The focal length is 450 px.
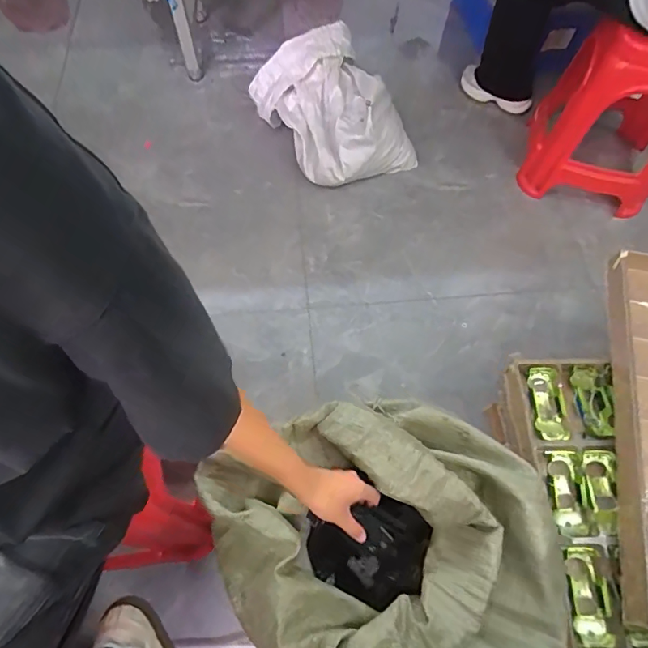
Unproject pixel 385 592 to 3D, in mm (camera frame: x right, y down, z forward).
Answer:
(91, 399, 671)

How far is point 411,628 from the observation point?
1.706 feet

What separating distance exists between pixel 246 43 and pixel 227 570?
88.76 inches

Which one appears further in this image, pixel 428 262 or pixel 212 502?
pixel 428 262

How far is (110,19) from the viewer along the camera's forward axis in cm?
174.6

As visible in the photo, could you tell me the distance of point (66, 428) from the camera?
313 mm

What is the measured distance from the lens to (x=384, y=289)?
1.220 metres

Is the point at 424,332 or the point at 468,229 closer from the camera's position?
the point at 424,332

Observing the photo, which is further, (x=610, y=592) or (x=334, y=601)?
(x=610, y=592)

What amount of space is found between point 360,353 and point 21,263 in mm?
1012

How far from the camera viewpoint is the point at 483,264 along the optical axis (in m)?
1.315

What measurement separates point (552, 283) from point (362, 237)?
0.552m

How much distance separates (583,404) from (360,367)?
0.496 meters

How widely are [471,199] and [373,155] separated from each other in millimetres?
332

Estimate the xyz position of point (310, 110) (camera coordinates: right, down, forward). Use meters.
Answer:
(-0.038, -0.610, 1.291)

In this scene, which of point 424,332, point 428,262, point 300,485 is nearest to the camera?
point 300,485

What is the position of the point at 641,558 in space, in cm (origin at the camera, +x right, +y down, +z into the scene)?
(47.8, 35.4, 68.1)

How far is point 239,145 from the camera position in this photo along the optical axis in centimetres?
145.6

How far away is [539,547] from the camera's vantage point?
0.577 m

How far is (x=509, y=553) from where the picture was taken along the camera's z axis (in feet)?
1.947

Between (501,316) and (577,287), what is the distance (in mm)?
235

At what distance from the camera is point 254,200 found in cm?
140.2

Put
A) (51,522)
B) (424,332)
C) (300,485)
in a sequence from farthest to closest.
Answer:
(424,332) → (300,485) → (51,522)
